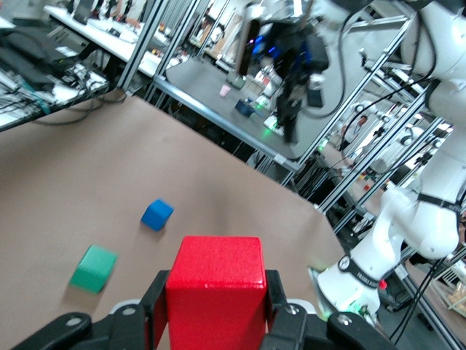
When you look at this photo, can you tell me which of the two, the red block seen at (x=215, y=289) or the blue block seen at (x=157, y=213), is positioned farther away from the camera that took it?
the blue block

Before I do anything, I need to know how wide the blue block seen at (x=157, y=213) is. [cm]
5.4 centimetres

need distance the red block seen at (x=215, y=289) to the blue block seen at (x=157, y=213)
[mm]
557 millimetres

